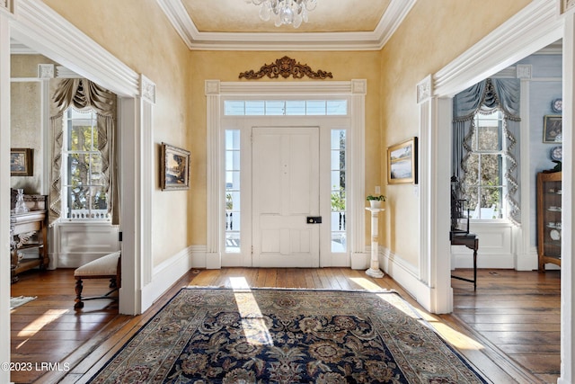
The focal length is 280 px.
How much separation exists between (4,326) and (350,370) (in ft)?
7.20

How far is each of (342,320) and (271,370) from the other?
1010 mm

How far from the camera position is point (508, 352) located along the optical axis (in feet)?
7.66

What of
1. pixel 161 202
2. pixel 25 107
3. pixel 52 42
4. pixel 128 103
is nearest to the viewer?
pixel 52 42

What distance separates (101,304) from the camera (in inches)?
126

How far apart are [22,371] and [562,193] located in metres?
3.89

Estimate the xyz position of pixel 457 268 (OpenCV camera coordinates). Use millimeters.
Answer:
(2832, 1270, 4672)

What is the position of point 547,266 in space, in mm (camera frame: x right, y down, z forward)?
(4269, 1224, 4609)

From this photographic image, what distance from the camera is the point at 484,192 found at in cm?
474

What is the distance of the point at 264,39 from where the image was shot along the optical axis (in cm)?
448

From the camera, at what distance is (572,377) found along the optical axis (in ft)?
5.41

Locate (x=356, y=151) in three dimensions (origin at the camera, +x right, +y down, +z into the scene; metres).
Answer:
(1.13, -0.66, 4.62)

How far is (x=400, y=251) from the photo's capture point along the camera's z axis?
3.97 metres

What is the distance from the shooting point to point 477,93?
458 centimetres

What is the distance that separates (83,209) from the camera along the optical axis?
186 inches

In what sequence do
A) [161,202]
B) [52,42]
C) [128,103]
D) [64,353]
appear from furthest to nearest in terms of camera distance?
[161,202], [128,103], [64,353], [52,42]

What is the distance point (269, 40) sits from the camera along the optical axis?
4.48 m

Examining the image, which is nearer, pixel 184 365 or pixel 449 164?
pixel 184 365

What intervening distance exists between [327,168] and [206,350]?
10.6 feet

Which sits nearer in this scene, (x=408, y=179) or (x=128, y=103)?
(x=128, y=103)

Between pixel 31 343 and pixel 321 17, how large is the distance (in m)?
4.97

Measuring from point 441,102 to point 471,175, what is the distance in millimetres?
2341

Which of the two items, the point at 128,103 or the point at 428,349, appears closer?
the point at 428,349
